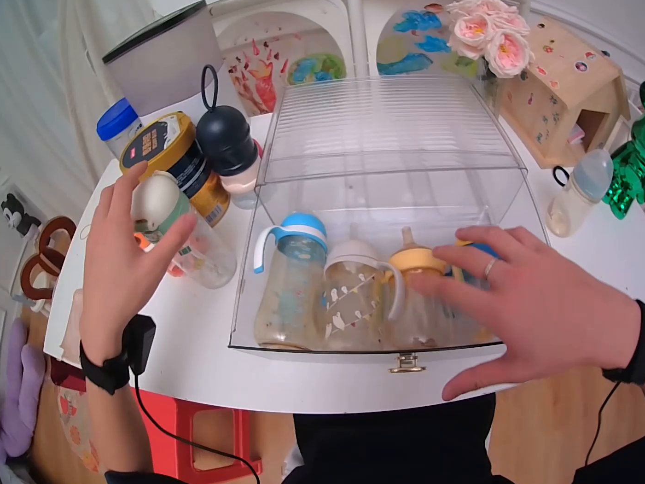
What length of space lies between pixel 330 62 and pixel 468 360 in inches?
28.24

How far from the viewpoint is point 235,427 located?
742 mm

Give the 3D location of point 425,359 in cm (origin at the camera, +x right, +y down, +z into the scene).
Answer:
(12.2, 14.1, 30.3)

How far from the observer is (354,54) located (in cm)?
60.8

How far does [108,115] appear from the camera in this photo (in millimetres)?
420

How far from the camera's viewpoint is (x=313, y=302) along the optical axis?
12.59 inches

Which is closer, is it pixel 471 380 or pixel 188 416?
pixel 471 380

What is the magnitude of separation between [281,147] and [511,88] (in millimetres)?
506

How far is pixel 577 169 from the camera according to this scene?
254 mm

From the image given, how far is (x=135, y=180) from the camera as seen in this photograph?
23.2cm

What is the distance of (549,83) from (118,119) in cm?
78.2

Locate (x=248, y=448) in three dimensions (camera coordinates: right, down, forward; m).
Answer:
(-0.263, 0.707, 0.756)

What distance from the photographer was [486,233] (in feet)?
0.670

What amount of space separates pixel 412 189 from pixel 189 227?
326 millimetres

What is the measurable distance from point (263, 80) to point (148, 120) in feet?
1.153

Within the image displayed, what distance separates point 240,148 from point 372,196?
21.1 centimetres

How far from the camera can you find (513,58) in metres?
0.298

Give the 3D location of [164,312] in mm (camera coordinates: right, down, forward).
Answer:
(-243, 108, 374)

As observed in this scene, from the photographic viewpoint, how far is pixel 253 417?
2.689ft
